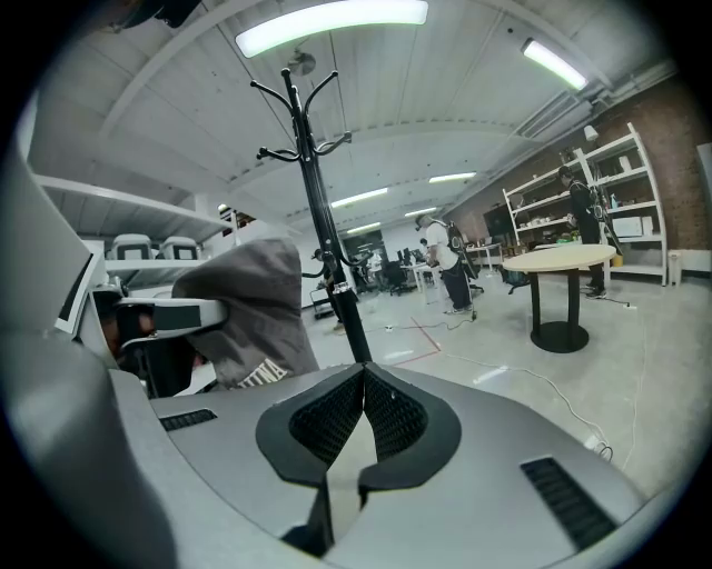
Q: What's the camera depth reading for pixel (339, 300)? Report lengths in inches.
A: about 16.7 inches
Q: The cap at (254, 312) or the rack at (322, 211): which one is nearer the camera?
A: the cap
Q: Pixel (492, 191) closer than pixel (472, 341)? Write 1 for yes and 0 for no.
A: 0
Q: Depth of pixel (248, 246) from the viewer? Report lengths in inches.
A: about 5.8 inches
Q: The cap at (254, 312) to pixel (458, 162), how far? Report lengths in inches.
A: about 174.7 inches
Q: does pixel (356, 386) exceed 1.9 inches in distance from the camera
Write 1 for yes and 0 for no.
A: 1
